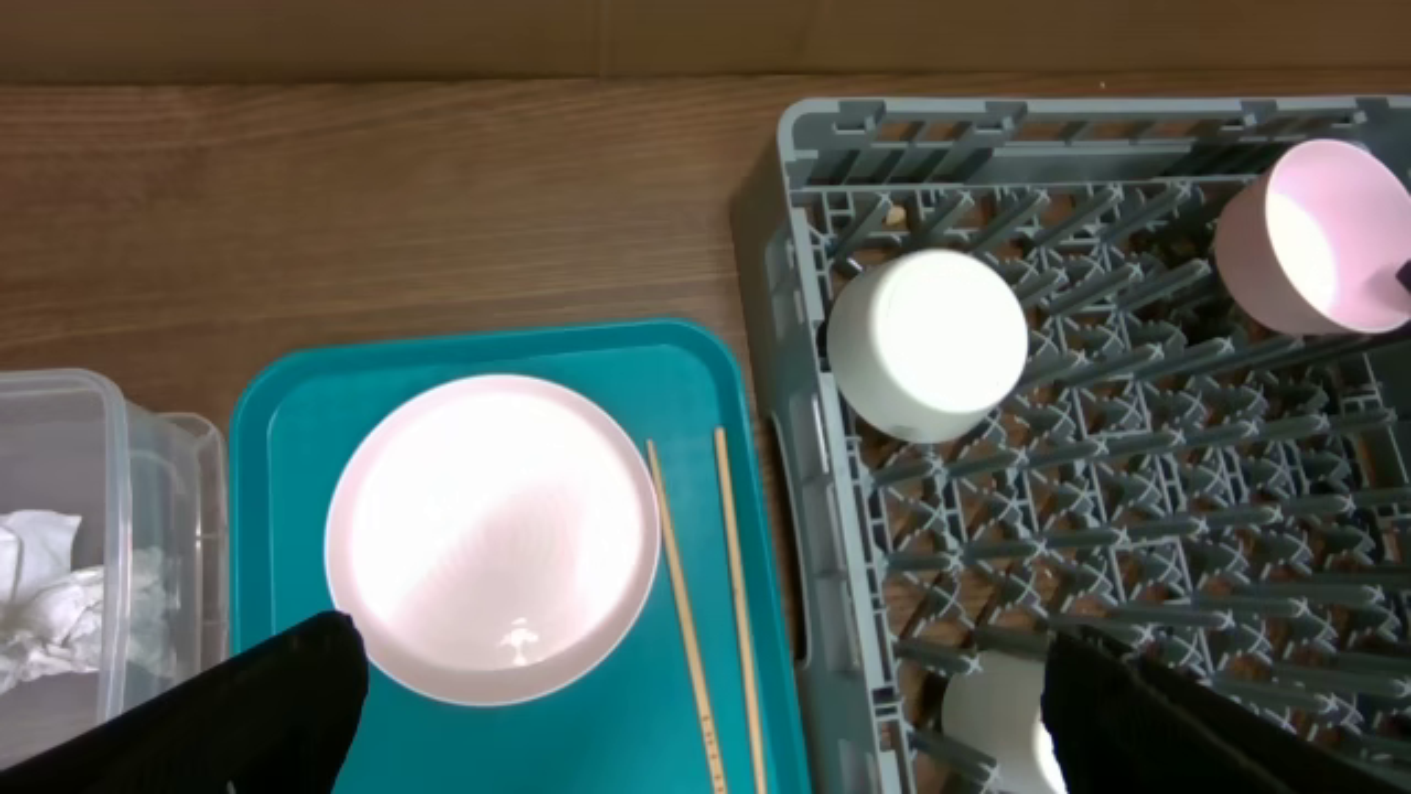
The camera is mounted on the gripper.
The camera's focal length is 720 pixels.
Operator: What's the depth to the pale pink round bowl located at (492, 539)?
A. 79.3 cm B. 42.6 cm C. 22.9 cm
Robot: B
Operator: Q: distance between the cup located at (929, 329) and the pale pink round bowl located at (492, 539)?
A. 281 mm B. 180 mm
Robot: A
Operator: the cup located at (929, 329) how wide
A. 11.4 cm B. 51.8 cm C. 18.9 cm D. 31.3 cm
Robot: A
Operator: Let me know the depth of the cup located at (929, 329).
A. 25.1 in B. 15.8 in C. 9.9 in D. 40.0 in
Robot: B
